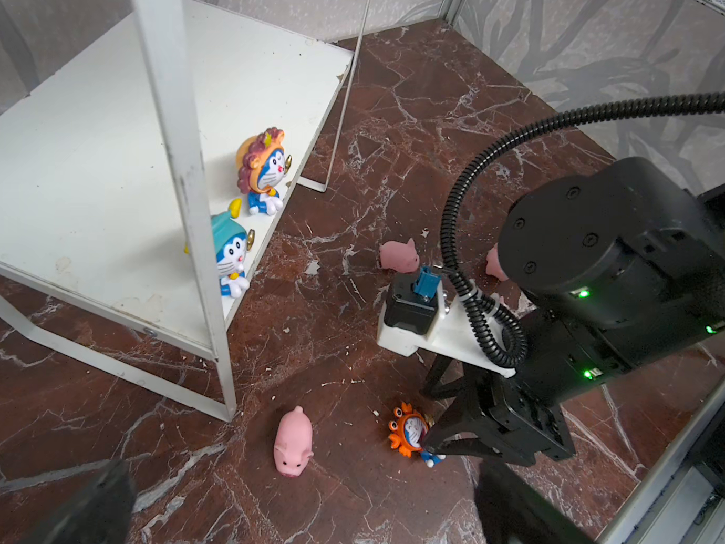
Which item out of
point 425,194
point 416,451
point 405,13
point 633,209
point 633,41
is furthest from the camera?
point 405,13

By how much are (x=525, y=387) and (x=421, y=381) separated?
126 millimetres

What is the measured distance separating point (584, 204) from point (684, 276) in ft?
0.177

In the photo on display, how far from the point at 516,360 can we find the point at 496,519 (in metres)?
0.170

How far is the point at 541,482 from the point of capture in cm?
35.4

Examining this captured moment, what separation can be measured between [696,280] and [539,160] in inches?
18.43

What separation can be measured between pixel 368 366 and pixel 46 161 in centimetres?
30.4

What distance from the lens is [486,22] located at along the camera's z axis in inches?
31.79

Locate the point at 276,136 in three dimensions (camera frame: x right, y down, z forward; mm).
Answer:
(-49, -70, 191)

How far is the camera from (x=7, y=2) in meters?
0.354

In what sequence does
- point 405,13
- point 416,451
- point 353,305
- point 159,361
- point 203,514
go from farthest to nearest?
point 405,13, point 353,305, point 416,451, point 159,361, point 203,514

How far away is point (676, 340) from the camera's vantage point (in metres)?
0.220

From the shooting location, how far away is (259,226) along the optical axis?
212 millimetres

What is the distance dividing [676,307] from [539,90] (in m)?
0.710

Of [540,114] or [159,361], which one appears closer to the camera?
[159,361]

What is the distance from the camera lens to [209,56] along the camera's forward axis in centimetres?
28.3

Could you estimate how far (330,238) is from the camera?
16.92 inches

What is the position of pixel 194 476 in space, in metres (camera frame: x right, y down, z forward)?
(-0.140, 0.158, 0.271)

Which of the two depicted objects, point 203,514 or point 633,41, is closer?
point 203,514

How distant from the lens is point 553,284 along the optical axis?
18.7cm

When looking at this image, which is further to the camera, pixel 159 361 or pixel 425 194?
pixel 425 194

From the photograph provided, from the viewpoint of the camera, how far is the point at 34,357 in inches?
10.80

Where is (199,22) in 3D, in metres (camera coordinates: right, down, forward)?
(-0.150, -0.213, 0.305)
